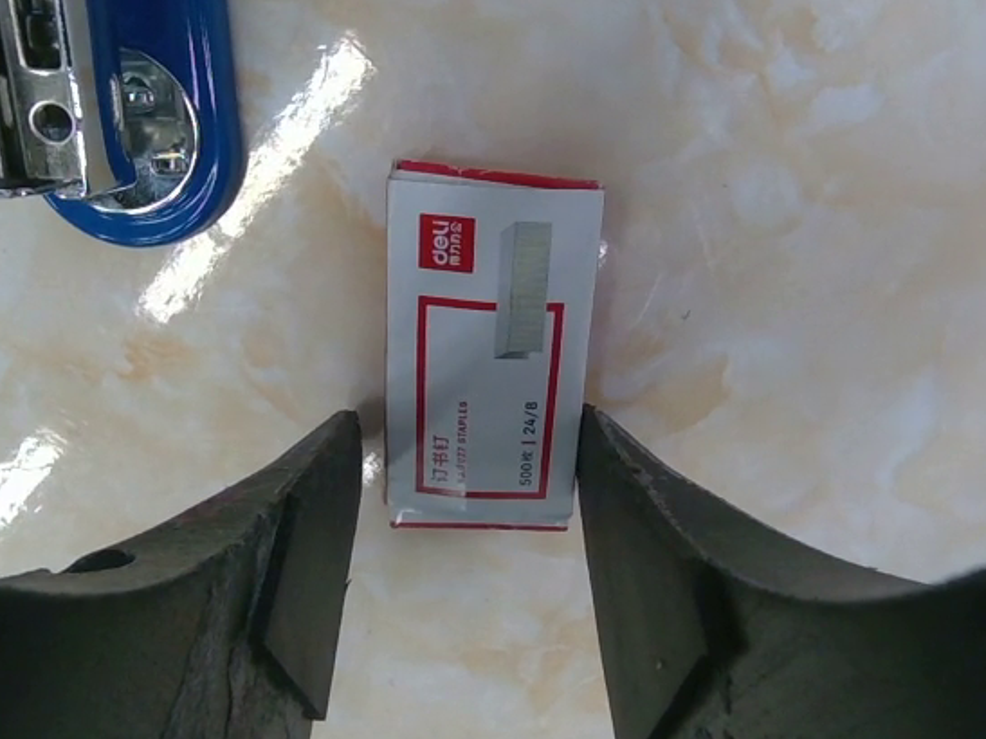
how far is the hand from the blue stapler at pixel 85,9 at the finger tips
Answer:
9.8 centimetres.
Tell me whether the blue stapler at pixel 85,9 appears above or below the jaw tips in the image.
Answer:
Above.
